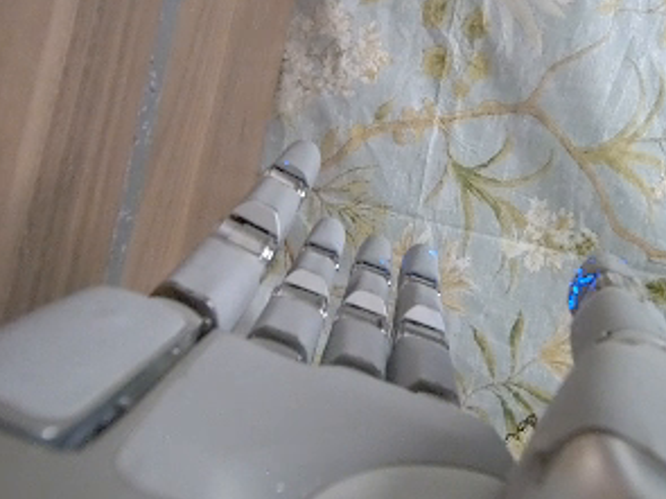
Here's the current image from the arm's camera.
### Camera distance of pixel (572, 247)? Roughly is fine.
The camera is separated from pixel (572, 247) by 52cm.

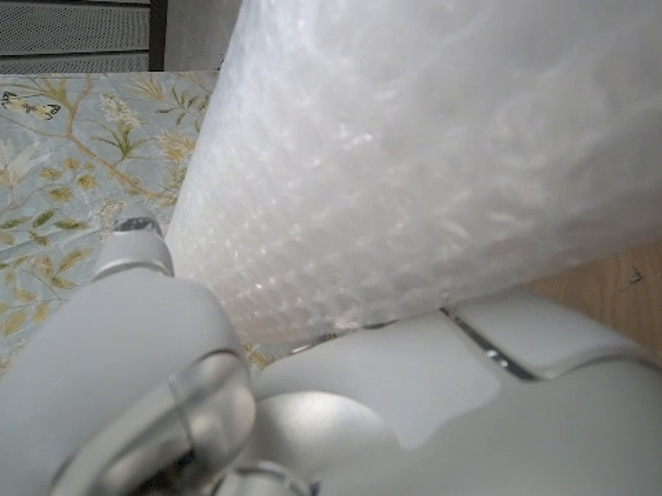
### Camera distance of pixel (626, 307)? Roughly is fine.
The camera is separated from pixel (626, 307) by 30cm.

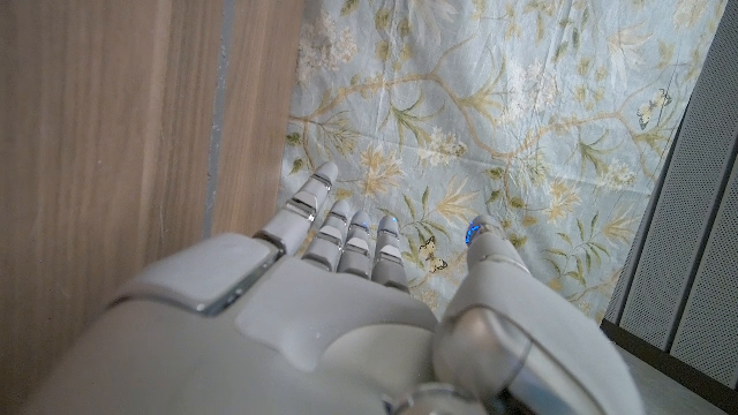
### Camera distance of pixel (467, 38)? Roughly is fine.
The camera is separated from pixel (467, 38) by 49cm.

